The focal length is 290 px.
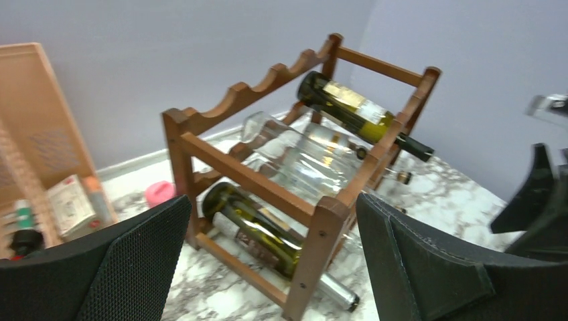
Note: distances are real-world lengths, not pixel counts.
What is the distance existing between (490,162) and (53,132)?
94.0 centimetres

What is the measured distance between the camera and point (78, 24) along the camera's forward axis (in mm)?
430

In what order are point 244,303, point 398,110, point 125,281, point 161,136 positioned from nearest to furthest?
point 125,281 → point 244,303 → point 161,136 → point 398,110

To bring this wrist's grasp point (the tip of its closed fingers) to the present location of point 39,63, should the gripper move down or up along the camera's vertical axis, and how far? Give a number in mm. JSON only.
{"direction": "up", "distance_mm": 160}

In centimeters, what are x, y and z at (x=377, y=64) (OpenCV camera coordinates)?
(18.2, -19.9, 57.8)

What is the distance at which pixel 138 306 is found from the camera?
9.5cm

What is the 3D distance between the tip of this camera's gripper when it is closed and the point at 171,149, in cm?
24.9

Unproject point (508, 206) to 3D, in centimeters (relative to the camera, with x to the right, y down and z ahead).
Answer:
(27.9, 5.4, 36.1)

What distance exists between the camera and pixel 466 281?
0.062 m

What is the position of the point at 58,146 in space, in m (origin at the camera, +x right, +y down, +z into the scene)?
(-0.390, -0.029, 0.489)

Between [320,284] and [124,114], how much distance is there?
47.7 centimetres

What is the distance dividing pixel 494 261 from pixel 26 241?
57.2 centimetres

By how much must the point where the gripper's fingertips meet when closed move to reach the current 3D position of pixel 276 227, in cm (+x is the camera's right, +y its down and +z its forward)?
(-0.9, 8.1, 30.5)

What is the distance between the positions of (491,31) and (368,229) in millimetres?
737

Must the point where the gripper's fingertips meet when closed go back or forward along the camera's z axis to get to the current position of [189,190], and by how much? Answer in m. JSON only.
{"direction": "forward", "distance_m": 0.247}

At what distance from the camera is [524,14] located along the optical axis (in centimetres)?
58.9

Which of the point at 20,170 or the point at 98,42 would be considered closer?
the point at 20,170

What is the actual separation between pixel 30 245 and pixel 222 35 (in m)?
0.487

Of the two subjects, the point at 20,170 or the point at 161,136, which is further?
the point at 161,136

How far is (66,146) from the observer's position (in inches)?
19.55

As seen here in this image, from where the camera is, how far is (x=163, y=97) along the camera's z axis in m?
0.591

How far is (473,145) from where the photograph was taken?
2.456 ft

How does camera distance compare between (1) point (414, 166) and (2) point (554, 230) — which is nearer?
(2) point (554, 230)

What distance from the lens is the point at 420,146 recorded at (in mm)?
546

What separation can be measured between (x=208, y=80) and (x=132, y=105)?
6.43 inches

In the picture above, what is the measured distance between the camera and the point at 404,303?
9.3cm

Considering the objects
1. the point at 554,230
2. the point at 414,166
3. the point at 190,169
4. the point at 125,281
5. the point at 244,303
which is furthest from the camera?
the point at 414,166
